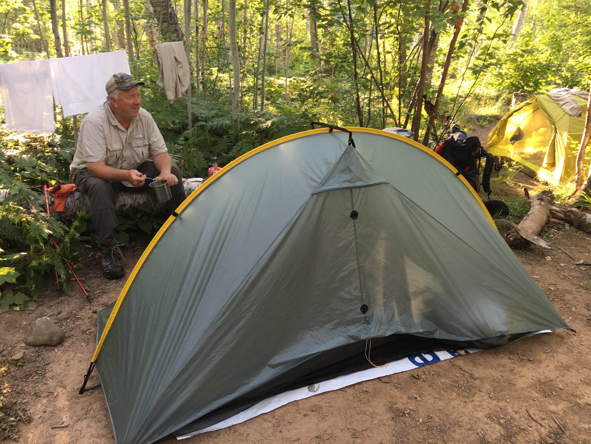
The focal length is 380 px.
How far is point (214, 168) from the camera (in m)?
4.29
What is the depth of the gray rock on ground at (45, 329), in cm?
285.5
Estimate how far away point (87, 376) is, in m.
2.44
